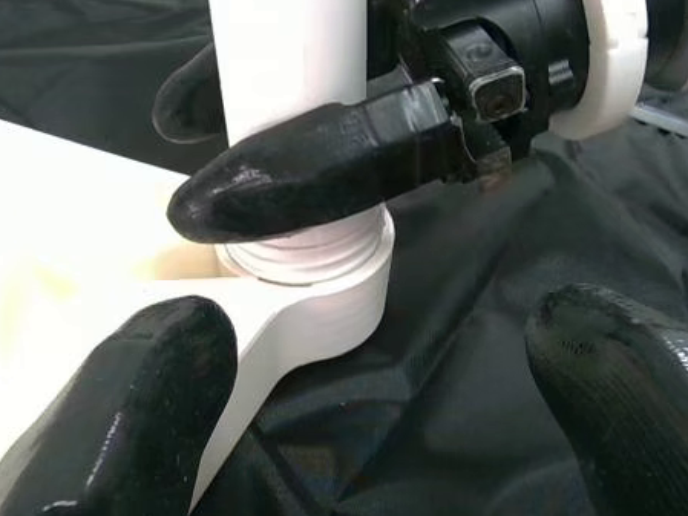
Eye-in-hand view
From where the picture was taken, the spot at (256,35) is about 13 centimeters away.
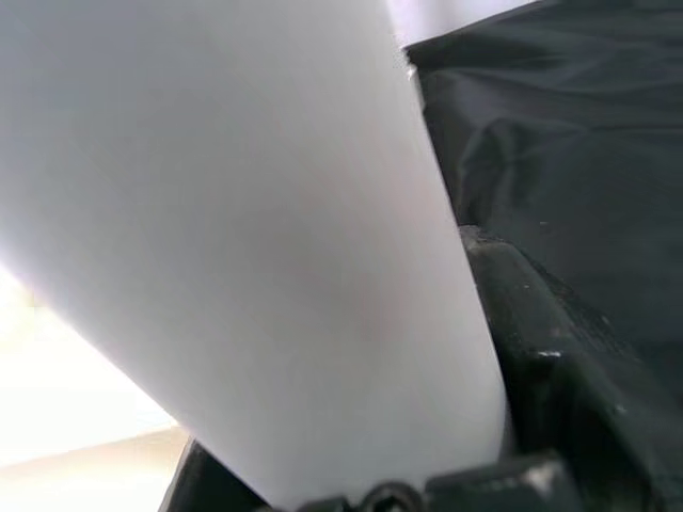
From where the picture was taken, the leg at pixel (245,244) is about 5 centimeters away.
